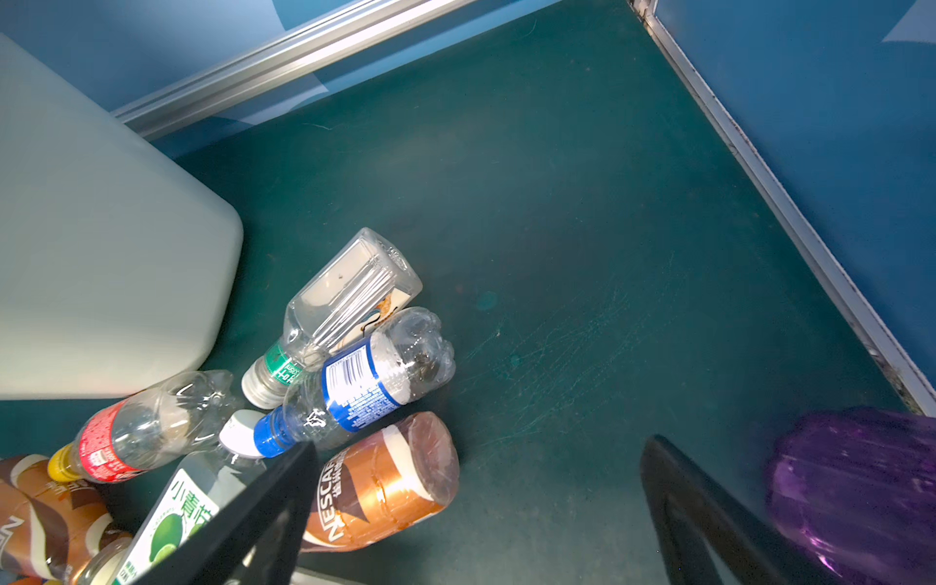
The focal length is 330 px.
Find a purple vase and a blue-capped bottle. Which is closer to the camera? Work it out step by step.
Purple vase: at (853, 468), depth ~ 16.4 cm
Blue-capped bottle: at (398, 364), depth ~ 22.4 cm
Comparison: 16.4 < 22.4
Closer: purple vase
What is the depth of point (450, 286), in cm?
29.7
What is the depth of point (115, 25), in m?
0.330
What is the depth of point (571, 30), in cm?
37.2
